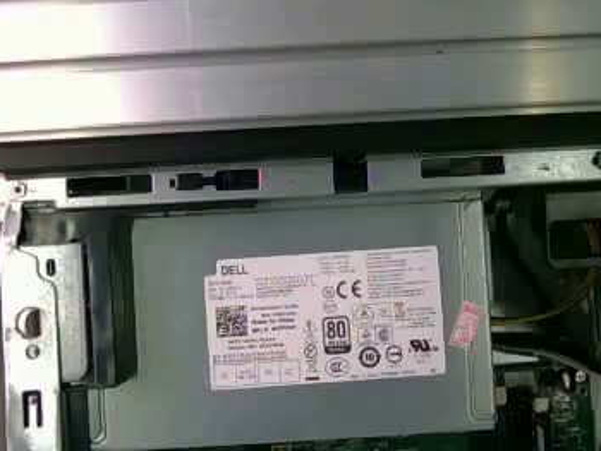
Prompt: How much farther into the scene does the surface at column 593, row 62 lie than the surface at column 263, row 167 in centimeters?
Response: About 17.1 cm.

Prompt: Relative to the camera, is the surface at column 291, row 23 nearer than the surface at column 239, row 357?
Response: No.

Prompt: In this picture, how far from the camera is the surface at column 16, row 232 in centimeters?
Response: About 21.1 cm.

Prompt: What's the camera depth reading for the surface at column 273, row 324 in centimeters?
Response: About 22.3 cm.

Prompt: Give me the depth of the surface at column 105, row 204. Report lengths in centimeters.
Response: About 21.4 cm.

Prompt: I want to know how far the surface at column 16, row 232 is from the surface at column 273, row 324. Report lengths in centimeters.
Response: About 8.6 cm.

